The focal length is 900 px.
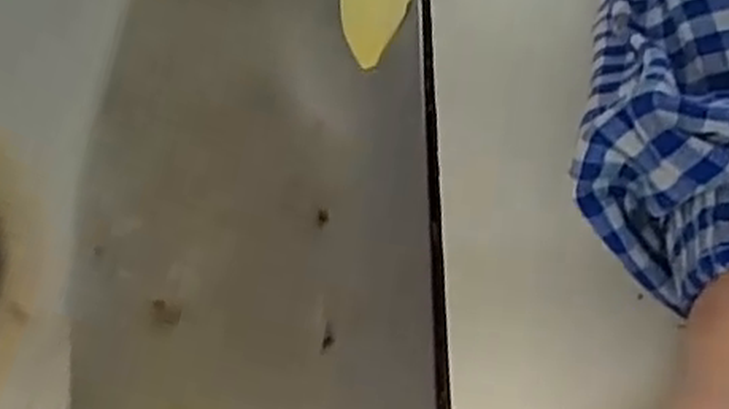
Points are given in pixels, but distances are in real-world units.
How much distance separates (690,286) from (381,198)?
0.098m

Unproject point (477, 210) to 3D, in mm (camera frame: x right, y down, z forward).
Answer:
(42, 2, 337)

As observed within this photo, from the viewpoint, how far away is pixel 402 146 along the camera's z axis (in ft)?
0.984

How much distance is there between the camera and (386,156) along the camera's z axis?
0.971ft

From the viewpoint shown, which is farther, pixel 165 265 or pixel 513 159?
pixel 513 159

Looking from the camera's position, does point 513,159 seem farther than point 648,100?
Yes

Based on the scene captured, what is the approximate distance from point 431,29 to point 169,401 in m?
0.157

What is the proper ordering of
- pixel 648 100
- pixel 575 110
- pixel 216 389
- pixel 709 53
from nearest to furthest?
pixel 648 100, pixel 709 53, pixel 216 389, pixel 575 110

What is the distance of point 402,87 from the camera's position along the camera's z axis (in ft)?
1.029

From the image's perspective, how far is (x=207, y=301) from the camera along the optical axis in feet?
0.901

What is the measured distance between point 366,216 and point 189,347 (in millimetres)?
66

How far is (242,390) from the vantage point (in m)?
0.273

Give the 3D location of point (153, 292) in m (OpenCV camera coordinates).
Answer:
(-0.064, 0.026, 0.274)

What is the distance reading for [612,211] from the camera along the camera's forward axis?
249 mm

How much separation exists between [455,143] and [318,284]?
0.094 m

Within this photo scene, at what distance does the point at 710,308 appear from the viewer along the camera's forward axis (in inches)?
8.63

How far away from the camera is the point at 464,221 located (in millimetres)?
335

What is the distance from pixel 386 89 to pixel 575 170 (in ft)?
0.308

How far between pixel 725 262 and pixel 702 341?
0.77 inches

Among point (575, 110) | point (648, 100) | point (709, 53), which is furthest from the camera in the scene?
point (575, 110)

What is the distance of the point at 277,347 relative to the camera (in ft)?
0.899

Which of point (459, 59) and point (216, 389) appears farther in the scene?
point (459, 59)

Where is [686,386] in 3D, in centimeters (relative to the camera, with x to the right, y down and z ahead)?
(7.4, 4.2, 21.2)
